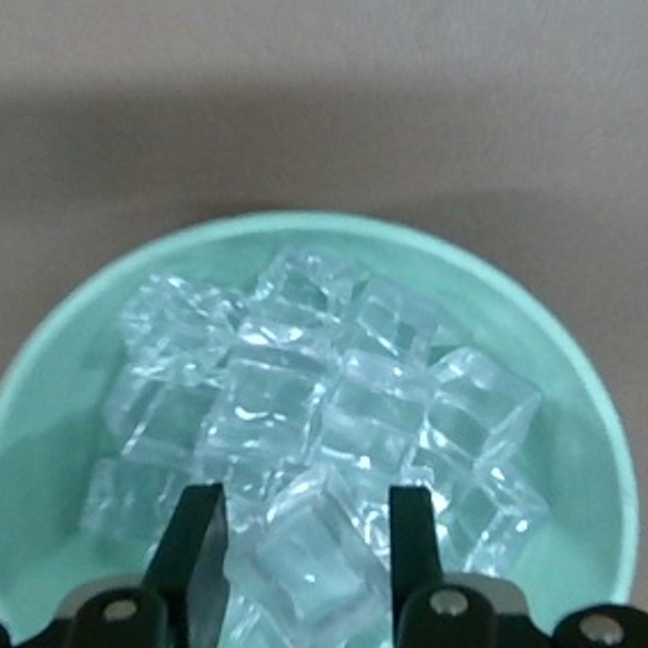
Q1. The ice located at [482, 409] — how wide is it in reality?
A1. Around 0.8 inches

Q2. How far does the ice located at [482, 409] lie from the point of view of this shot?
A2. Around 8.0 inches

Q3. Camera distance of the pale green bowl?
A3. Around 7.5 inches

